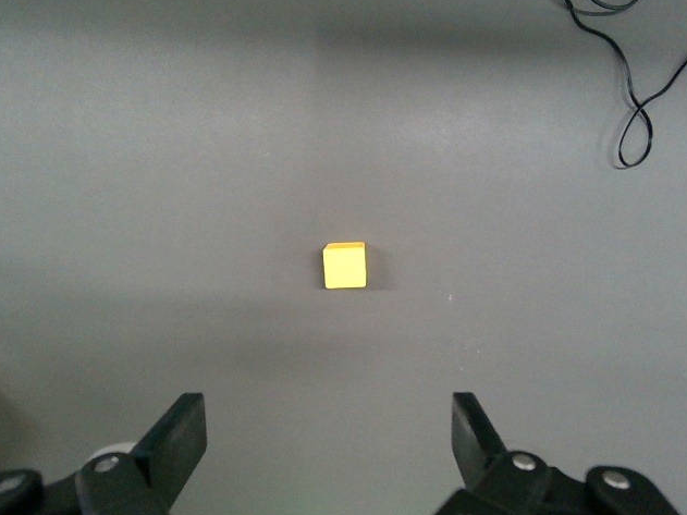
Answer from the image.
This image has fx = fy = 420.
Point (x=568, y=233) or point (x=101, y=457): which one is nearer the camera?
Point (x=101, y=457)
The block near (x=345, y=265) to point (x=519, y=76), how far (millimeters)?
319 millimetres
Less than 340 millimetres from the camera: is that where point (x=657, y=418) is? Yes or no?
No
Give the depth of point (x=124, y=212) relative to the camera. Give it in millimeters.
578 millimetres
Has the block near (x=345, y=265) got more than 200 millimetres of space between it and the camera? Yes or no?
Yes
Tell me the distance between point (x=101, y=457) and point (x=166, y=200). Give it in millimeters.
513 millimetres
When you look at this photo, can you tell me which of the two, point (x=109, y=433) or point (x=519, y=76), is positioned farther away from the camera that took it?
Point (x=109, y=433)
